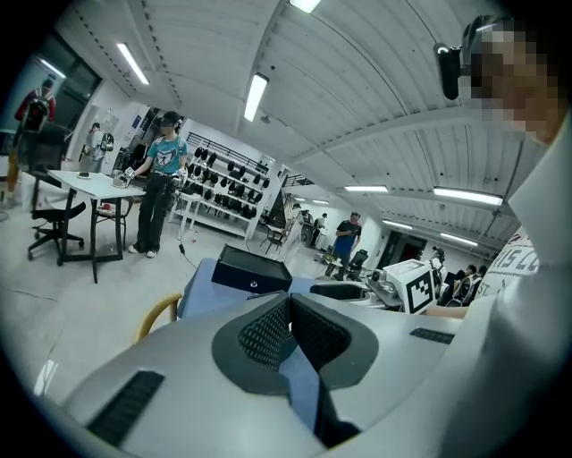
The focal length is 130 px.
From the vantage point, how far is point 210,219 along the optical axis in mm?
3216

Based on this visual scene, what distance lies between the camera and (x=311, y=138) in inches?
103.05

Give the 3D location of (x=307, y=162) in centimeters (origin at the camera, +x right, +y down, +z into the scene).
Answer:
(64.7, -195.6, 374.6)

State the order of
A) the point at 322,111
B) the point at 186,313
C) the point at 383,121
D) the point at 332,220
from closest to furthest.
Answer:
the point at 186,313 → the point at 383,121 → the point at 322,111 → the point at 332,220

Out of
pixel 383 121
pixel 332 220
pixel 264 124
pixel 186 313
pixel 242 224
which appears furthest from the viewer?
pixel 332 220

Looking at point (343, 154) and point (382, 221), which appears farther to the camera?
point (382, 221)

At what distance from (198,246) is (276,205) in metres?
3.660

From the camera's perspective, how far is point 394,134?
4.772 ft

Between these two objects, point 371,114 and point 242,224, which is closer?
point 371,114

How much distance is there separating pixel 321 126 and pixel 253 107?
1.249 meters

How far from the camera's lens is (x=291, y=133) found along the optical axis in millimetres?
2690

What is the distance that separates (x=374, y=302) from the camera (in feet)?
0.528

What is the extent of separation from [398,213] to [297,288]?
5.189 metres

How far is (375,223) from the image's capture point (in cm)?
431.2

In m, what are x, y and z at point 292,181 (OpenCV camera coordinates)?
(0.283, -2.014, 5.583)

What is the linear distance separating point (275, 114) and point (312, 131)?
80.4 cm

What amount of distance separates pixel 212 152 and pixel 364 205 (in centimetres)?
487.3

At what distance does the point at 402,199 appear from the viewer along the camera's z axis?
112.81 inches

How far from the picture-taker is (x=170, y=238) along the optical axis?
1867 mm

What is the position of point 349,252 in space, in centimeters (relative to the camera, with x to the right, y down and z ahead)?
(130.9, 51.2, 263.5)

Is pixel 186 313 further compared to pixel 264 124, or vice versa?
pixel 264 124

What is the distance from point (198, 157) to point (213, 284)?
3.553 m

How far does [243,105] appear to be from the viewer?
1962 mm
